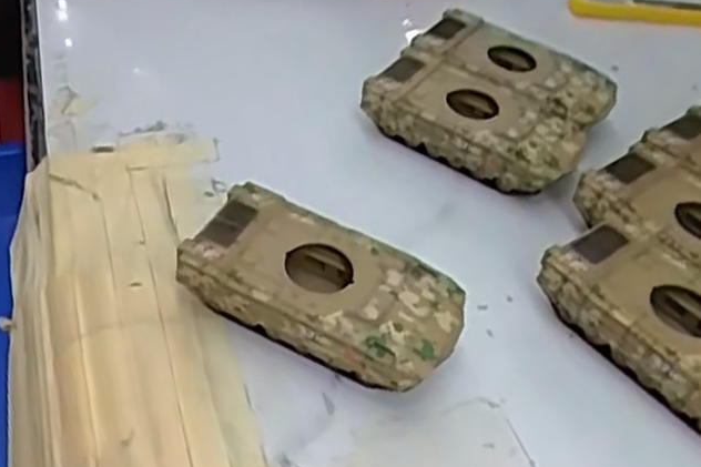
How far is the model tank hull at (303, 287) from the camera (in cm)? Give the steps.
Edges: (201, 230), (451, 353)
Actual span: about 10.1 cm
Apparent span = sqrt((451 - 201)^2 + (353 - 230)^2) = 279 px
Focal length: about 840 px
Depth = focal length * actual span / apparent span = 840 * 10.1 / 279 = 30.4 cm
